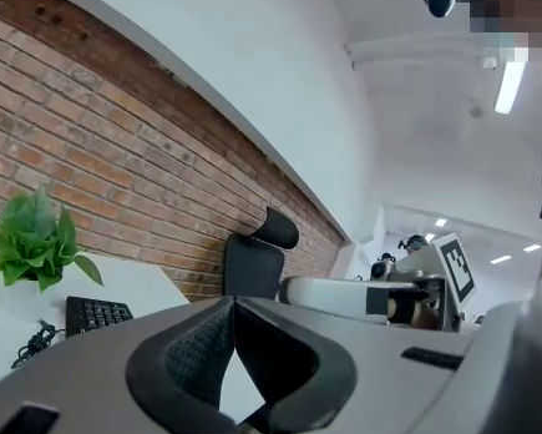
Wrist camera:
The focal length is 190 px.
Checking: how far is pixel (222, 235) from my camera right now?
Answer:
89.0 centimeters
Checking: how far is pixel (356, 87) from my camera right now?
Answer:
162.6 centimeters
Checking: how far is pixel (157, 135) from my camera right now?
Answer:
53.6 centimeters
